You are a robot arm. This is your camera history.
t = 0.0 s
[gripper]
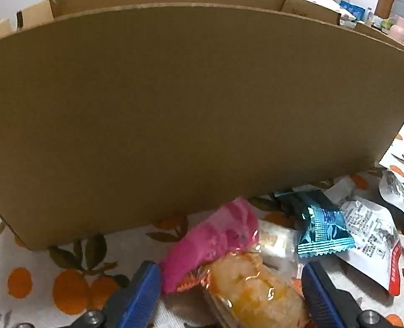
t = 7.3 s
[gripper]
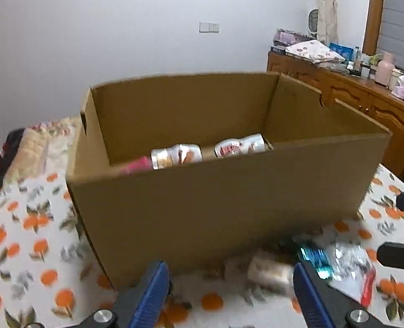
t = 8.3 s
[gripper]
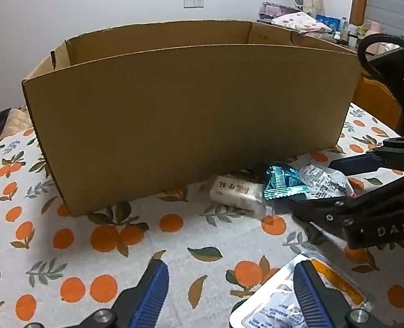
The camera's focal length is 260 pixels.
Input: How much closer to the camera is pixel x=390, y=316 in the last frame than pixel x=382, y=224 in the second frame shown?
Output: 15.2 centimeters
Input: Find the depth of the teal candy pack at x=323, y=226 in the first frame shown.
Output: 13.3 centimeters
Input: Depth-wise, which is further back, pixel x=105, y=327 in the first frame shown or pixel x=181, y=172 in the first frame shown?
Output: pixel x=181, y=172 in the first frame shown
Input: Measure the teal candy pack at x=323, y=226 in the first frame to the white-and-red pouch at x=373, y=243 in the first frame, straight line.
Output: 4.1 centimeters
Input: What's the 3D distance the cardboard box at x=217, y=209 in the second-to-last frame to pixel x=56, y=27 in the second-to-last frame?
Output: 200.9 centimeters
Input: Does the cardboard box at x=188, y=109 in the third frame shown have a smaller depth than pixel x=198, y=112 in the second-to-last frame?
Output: yes
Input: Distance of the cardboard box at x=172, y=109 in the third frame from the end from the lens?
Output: 10.0 centimeters
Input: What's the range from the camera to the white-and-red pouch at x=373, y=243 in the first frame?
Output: 13.1 centimeters
